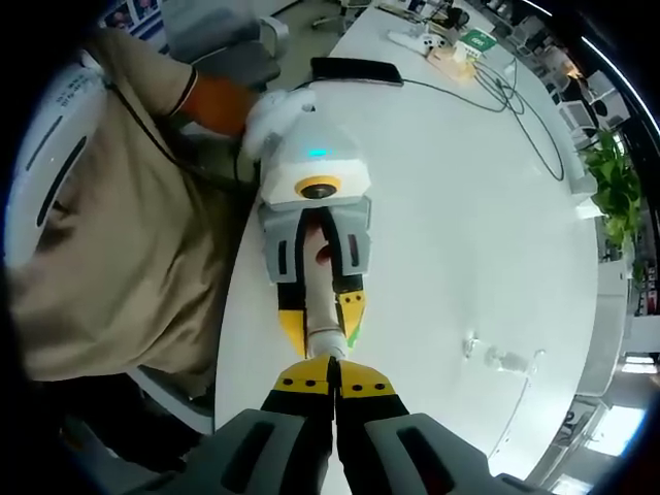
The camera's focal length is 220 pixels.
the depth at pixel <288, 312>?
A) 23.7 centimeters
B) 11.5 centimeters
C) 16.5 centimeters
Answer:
C) 16.5 centimeters
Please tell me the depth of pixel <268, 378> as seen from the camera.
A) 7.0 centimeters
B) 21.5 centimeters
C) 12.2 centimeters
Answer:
B) 21.5 centimeters
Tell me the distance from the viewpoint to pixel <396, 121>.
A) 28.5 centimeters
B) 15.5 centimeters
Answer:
A) 28.5 centimeters
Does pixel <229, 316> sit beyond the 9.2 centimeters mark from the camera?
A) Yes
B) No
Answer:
A) Yes
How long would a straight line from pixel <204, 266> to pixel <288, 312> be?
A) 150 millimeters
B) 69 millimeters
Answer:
A) 150 millimeters
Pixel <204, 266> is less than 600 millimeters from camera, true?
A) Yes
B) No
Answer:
A) Yes
